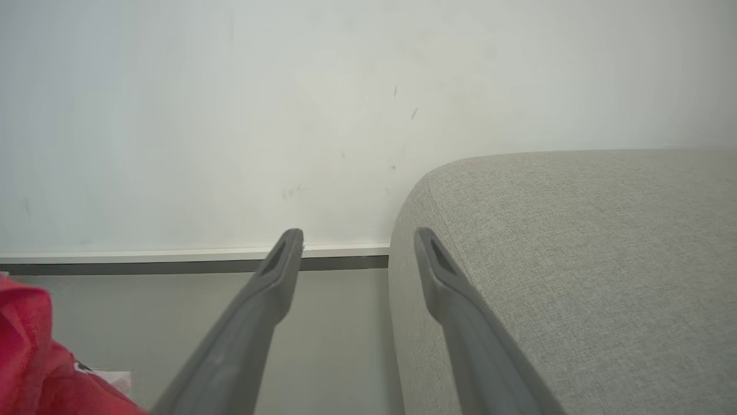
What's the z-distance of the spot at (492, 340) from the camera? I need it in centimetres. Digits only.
6.7
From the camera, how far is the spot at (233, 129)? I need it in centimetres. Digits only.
45.7
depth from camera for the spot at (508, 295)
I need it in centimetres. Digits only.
18.6
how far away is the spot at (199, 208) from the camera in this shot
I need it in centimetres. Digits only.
54.1
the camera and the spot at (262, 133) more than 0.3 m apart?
Yes.
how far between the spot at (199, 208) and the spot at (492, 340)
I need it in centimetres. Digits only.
60.0
